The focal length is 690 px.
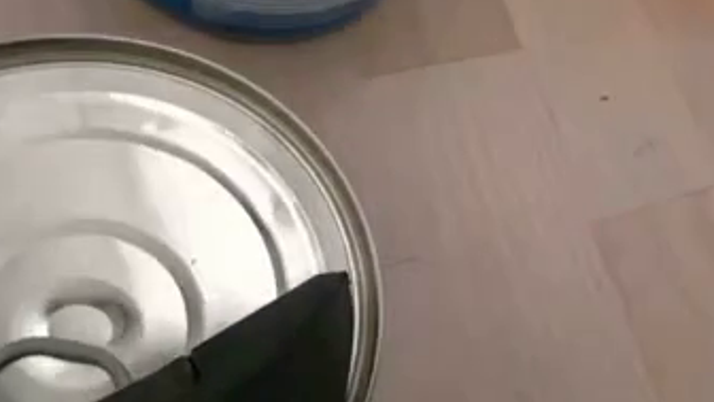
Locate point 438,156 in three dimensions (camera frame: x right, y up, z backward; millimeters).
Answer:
(20, 11, -169)

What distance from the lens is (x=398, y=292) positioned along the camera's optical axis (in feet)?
0.512

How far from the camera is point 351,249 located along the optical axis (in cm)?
15.7

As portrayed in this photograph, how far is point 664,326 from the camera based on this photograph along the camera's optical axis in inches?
6.54

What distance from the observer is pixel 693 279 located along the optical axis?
0.564 ft

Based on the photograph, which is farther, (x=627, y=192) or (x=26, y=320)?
(x=627, y=192)

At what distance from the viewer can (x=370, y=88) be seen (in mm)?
171

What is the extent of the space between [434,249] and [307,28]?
0.196ft

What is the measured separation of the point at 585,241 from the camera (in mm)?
169

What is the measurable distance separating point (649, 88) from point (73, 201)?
0.490ft

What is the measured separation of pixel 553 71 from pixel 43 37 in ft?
0.400

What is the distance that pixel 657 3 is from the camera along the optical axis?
200 millimetres

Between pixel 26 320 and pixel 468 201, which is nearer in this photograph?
pixel 26 320

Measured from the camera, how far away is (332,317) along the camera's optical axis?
0.095 m

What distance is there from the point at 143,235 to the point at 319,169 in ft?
0.129

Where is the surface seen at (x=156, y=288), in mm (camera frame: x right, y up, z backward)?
(-39, -17, -147)

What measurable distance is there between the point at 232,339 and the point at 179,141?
0.081 metres

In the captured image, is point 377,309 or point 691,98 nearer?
point 377,309

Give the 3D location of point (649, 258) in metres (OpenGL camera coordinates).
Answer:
(0.076, -0.015, -0.171)

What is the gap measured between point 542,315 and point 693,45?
0.336ft

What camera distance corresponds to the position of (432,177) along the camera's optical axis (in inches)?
6.56
